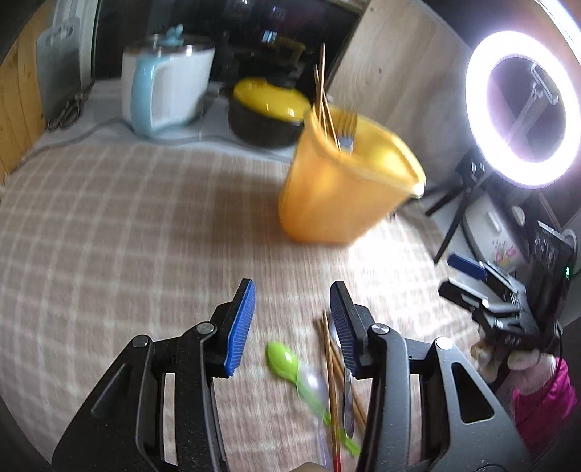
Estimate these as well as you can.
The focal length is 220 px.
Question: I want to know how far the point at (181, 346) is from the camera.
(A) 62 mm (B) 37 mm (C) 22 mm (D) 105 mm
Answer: (A) 62 mm

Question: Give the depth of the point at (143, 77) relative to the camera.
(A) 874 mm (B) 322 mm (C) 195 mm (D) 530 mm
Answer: (C) 195 mm

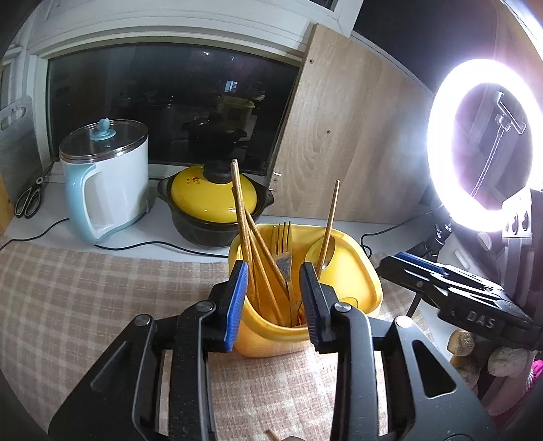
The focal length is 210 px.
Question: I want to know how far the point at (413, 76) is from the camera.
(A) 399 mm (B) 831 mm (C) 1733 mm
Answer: (A) 399 mm

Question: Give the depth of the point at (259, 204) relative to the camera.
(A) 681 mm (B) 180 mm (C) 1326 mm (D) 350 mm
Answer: (D) 350 mm

